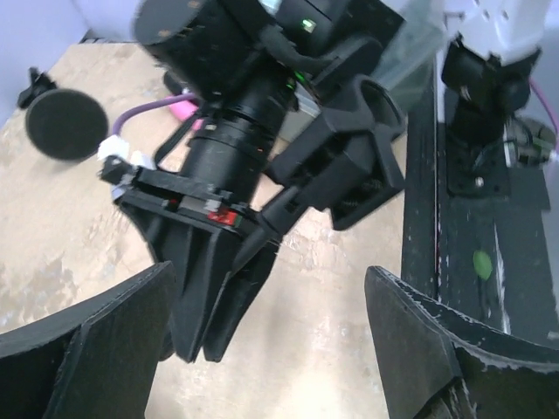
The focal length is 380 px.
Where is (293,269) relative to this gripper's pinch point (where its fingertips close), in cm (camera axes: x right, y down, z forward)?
(2.1, 4.5, 29.3)

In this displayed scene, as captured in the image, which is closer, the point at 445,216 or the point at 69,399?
the point at 69,399

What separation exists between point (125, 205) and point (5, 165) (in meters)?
0.502

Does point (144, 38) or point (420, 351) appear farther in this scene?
point (144, 38)

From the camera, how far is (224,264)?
233 millimetres

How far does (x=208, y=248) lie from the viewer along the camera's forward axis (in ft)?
0.751

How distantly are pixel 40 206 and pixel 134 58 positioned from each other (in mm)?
355

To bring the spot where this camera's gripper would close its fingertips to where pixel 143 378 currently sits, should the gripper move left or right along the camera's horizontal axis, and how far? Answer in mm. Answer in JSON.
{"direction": "left", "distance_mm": 38}

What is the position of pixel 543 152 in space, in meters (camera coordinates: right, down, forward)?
(0.334, -0.072, 0.465)

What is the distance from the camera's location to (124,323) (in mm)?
102

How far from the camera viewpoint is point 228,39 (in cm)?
22.7

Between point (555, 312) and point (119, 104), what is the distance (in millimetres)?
698

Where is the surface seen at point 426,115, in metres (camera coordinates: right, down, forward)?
(0.216, -0.138, 0.547)

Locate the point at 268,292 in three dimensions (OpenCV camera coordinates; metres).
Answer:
(-0.012, 0.095, 0.431)

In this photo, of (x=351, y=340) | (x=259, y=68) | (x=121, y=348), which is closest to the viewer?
(x=121, y=348)

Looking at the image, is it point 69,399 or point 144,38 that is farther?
point 144,38

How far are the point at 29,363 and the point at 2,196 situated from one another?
2.125 feet

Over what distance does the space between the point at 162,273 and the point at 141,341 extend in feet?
0.083

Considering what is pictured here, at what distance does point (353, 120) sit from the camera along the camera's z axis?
0.592 ft

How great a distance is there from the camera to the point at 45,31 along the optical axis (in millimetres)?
757

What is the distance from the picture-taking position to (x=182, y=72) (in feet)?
0.745

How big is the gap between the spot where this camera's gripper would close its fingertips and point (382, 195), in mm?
70

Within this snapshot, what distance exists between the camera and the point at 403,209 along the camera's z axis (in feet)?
1.527

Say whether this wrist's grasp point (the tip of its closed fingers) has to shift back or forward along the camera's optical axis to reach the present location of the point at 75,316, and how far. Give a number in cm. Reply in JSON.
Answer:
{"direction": "back", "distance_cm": 5.7}

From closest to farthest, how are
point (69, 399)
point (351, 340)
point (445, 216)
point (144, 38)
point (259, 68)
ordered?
point (69, 399) < point (144, 38) < point (259, 68) < point (351, 340) < point (445, 216)

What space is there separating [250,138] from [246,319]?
0.757ft

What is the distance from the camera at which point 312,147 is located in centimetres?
17.4
